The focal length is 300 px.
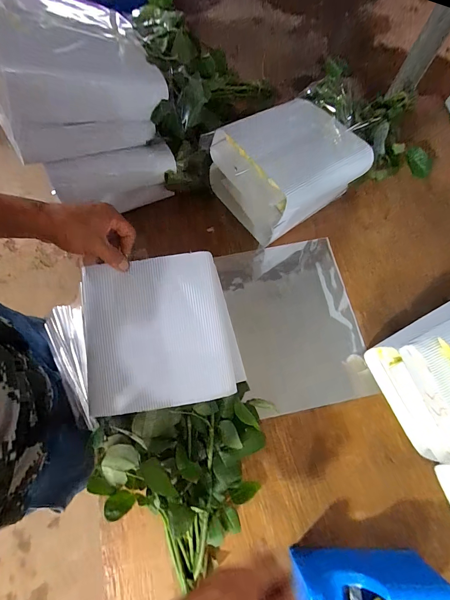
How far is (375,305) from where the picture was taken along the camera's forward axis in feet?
1.970

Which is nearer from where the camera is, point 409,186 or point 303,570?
point 303,570

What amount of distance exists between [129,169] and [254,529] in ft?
2.053

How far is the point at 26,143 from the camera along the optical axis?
428 mm

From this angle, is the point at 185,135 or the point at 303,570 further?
the point at 185,135

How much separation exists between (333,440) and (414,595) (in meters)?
0.199

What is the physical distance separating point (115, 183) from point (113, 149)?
2.58 inches

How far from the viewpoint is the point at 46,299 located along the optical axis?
139.6 cm

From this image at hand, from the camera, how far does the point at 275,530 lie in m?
0.476

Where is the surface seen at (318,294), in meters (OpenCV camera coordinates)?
(0.212, -0.012, 0.686)

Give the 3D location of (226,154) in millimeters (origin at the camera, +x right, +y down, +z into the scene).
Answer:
(3, -265, 549)

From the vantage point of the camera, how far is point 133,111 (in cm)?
45.4

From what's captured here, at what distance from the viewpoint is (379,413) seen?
52.1 centimetres

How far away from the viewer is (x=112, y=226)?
1.328 feet

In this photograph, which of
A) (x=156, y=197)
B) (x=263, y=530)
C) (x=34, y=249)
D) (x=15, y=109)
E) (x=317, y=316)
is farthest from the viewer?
(x=34, y=249)

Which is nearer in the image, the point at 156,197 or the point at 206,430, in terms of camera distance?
the point at 206,430

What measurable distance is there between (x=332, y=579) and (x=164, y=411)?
320 millimetres

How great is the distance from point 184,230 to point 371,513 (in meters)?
0.677

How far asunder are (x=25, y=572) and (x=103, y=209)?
1.314m

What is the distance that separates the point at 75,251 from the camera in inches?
15.10

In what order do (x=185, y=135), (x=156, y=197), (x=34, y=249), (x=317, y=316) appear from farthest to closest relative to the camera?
(x=34, y=249)
(x=317, y=316)
(x=156, y=197)
(x=185, y=135)

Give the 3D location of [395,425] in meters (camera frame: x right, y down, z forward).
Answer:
(0.295, 0.217, 0.521)

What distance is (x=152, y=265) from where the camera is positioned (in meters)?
0.432
